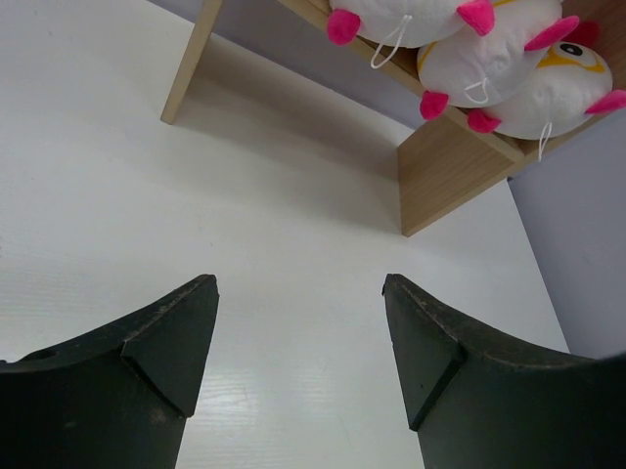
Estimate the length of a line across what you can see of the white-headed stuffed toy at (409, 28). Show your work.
Real size ~ 13.1 cm
Opposite edges: (327, 28), (492, 28)
Apparent size = 492 - 327 = 165 px
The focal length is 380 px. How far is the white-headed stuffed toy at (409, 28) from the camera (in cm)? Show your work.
Depth = focal length * real size / apparent size = 380 * 13.1 / 165 = 30.2 cm
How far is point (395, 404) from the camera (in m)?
0.457
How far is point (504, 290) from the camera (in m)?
0.702
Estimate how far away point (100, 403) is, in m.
0.068
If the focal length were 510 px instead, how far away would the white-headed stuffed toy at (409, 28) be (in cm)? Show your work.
Depth = focal length * real size / apparent size = 510 * 13.1 / 165 = 40.5 cm
